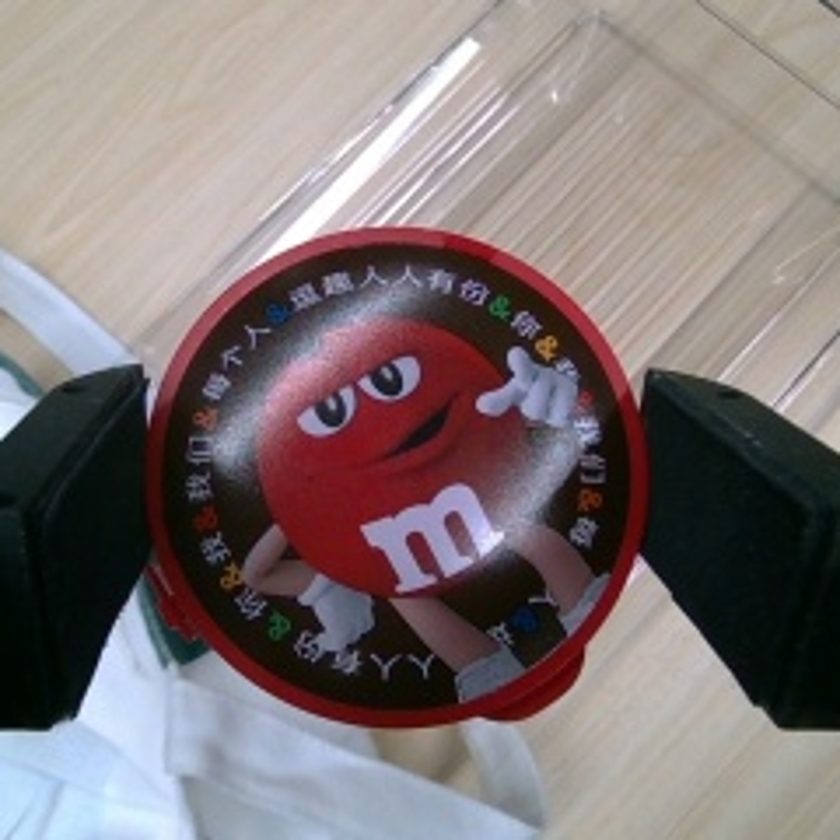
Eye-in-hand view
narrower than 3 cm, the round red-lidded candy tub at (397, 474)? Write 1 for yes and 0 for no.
0
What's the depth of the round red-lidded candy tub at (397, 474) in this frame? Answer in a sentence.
The round red-lidded candy tub at (397, 474) appears at a camera distance of 97 mm.
